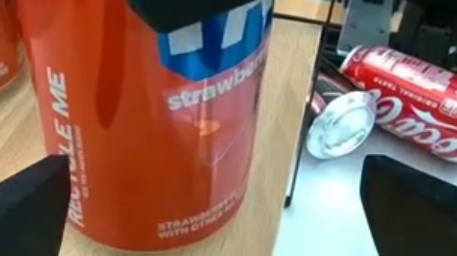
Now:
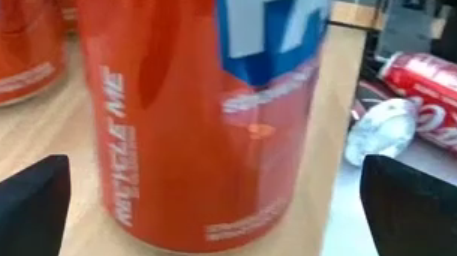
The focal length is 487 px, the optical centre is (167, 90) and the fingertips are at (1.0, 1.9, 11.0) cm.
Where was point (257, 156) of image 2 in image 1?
[207, 152]
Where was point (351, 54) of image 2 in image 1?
[308, 48]
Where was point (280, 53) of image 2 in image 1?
[222, 48]
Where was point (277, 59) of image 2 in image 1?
[219, 54]
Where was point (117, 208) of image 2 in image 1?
[69, 209]
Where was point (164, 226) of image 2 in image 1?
[115, 225]
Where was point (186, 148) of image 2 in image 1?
[133, 147]
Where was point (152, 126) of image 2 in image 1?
[97, 125]
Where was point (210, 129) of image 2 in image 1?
[157, 127]
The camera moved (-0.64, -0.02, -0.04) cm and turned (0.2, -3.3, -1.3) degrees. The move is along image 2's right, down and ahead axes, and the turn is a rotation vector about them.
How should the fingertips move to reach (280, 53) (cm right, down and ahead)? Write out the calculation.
In image 1: (222, 48)
Lens distortion: small
Without the rotation = (222, 48) rotated by (-0.2, 3.3, 1.3) degrees = (252, 51)
Parallax in x = 252 - 280 = -28 px
Pixels from centre = 252 - 167 = 85 px
Depth = (focal length * move right - pixels from centre * move ahead) / parallax = (487 * (-0.64) - 85 * (-0.04)) / (-28) = (-311.68 - (-3.4)) / (-28) = -308.28 / (-28) = 11.0 cm
Right of the camera = (x - centre x) * depth / focal length = (280 - 167) * 11.0 / 487 = 2.6 cm
Down from the camera = (y - centre y) * depth / focal length = (53 - 90) * 11.0 / 487 = -0.8 cm
Offset = (right, down, depth) - fingertips = (2.6, -0.8, 11.0) - (1.0, 1.9, 11.0) = (1.6, -2.7, 0.0) cm
Between the fingers? no
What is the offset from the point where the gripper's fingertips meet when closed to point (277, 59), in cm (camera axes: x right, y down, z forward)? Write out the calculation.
In image 1: (219, 54)
Lens distortion: small
Without the rotation = (219, 54) rotated by (-0.2, 3.3, 1.3) degrees = (248, 57)
Parallax in x = 248 - 277 = -29 px
Pixels from centre = 248 - 167 = 81 px
Depth = (focal length * move right - pixels from centre * move ahead) / parallax = (487 * (-0.64) - 81 * (-0.04)) / (-29) = (-311.68 - (-3.24)) / (-29) = -308.44 / (-29) = 10.6 cm
Right of the camera = (x - centre x) * depth / focal length = (277 - 167) * 10.6 / 487 = 2.4 cm
Down from the camera = (y - centre y) * depth / focal length = (59 - 90) * 10.6 / 487 = -0.7 cm
Offset = (right, down, depth) - fingertips = (2.4, -0.7, 10.6) - (1.0, 1.9, 11.0) = (1.4, -2.6, -0.4) cm
Between the fingers? no
